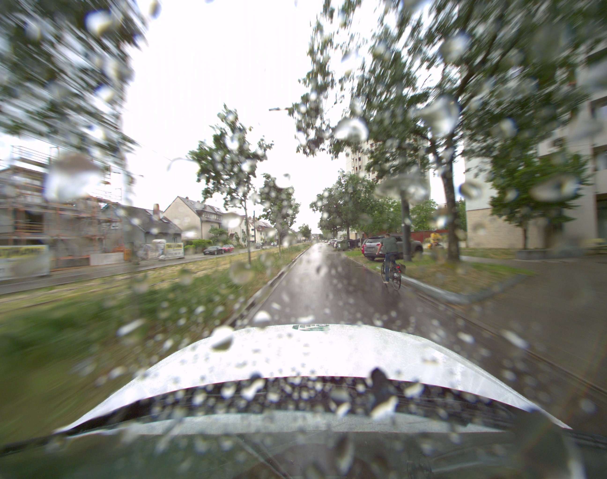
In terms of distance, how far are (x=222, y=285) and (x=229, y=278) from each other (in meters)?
0.32

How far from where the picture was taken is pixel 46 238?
19.7 metres

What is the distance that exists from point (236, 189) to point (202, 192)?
1160 mm

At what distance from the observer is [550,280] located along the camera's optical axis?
242 inches

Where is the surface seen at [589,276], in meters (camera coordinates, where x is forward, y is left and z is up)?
(6.20, -7.68, -1.04)

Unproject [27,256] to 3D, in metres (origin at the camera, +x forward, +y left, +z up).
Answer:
(12.63, 15.60, -0.99)

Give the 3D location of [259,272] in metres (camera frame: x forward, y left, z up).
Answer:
(9.36, 2.00, -1.40)

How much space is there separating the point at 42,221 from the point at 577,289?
117ft

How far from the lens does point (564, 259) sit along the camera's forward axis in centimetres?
963

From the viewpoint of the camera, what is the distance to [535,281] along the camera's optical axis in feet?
20.5

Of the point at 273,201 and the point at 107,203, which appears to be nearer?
the point at 273,201

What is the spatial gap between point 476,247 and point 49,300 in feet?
75.5

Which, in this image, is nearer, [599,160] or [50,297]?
[50,297]

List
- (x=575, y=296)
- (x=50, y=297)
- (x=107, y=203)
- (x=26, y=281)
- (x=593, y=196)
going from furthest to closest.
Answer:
(x=107, y=203) > (x=593, y=196) > (x=26, y=281) > (x=50, y=297) > (x=575, y=296)

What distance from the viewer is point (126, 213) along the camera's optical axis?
3299 centimetres

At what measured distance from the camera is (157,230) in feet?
115

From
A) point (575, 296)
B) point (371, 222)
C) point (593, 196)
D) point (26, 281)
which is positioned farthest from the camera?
point (371, 222)

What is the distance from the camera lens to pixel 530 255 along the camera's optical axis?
410 inches

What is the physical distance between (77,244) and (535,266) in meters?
36.0

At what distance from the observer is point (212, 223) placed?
176ft

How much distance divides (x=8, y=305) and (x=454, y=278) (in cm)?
1314

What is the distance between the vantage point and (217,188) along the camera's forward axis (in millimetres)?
8493

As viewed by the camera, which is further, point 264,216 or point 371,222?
point 371,222
